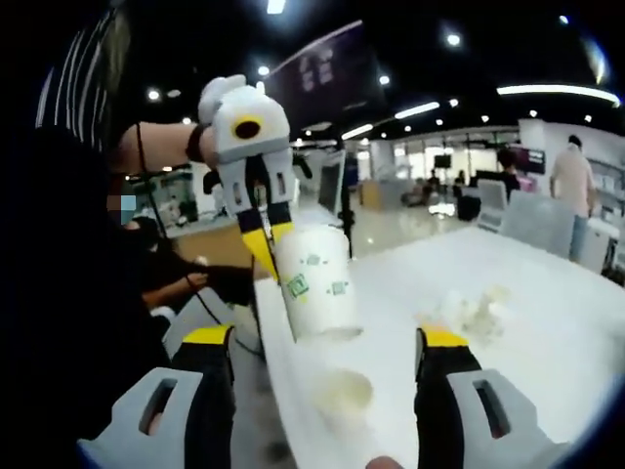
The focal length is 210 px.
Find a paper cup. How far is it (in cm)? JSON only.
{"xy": [311, 253], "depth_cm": 15.2}
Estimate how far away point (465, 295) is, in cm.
45.7
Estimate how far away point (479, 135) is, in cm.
359.9
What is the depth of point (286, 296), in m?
0.149
